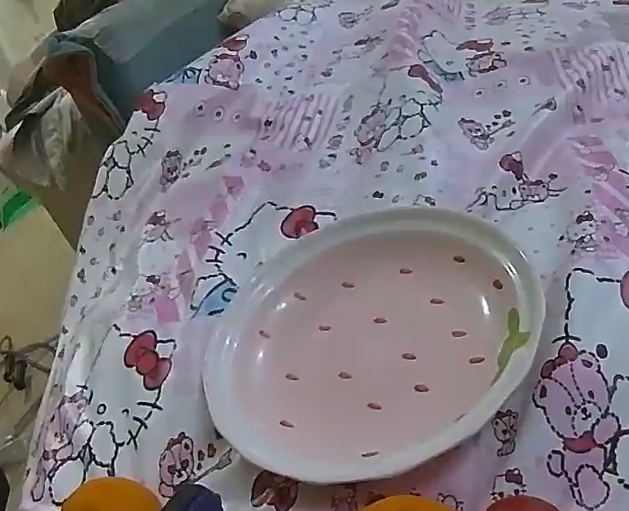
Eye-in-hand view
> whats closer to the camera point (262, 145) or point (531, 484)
point (531, 484)
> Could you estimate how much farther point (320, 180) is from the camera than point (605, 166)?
around 11.6 centimeters
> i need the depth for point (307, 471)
around 24.3 centimeters
